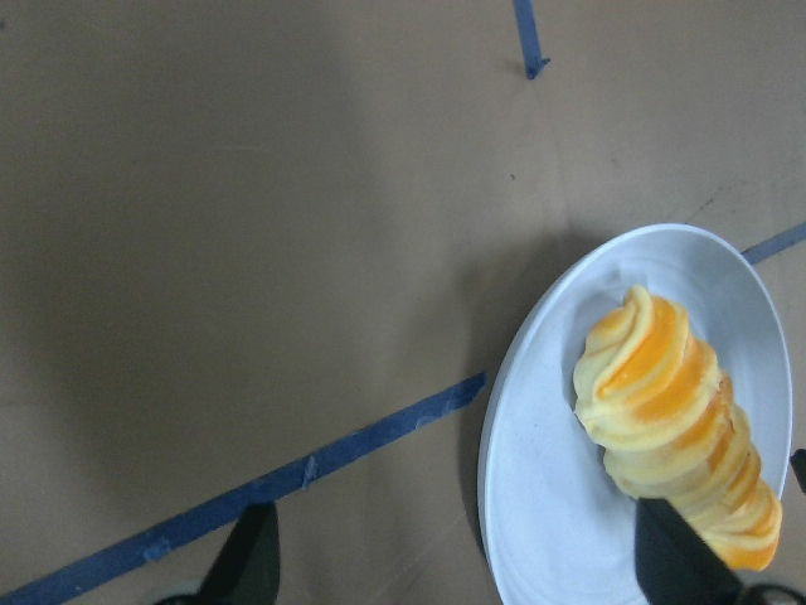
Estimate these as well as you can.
- Give the distance from the end effector fingertips to the plate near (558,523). Answer in cm.
- 11.8 centimeters.
- Hand frame: the bread's up/down offset from the tool axis? Answer in cm.
- Up 1.2 centimeters.
- Find the left/right offset of the bread relative to the tips of the gripper. Answer in cm.
- Right 8.3 centimeters.
- How far in the gripper's pointing direction does the bread lie beyond the fingertips? Answer in cm.
- 6.7 centimeters.
